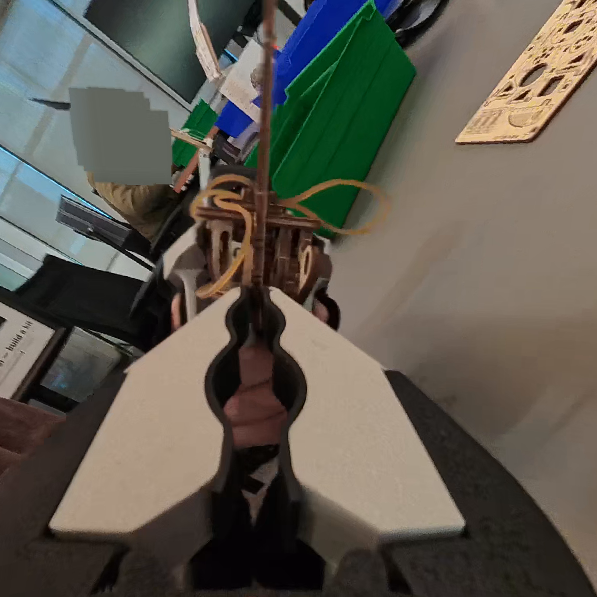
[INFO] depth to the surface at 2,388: 569 millimetres
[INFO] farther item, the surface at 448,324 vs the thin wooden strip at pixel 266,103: the surface at 448,324
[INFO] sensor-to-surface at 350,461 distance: 73 millimetres
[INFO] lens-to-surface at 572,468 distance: 188 millimetres
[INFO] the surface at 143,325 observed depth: 1303 millimetres
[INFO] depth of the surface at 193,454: 72 millimetres
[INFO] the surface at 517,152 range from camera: 342 millimetres
